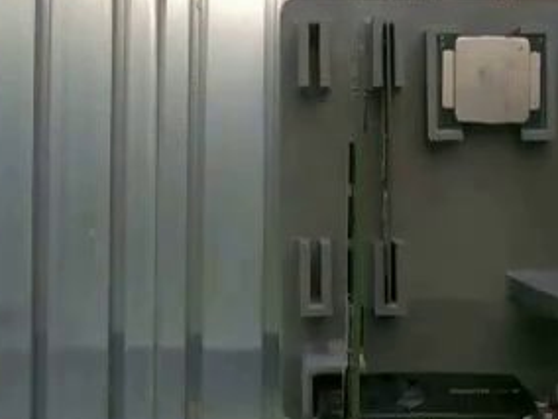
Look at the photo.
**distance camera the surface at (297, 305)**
Looks like 0.395 m.

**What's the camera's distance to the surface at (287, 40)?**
I'd estimate 0.392 m.

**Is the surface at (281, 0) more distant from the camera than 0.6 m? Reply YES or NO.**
NO.

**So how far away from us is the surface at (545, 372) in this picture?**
Close to 0.393 m.

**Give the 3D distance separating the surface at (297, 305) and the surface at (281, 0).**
roughly 0.157 m

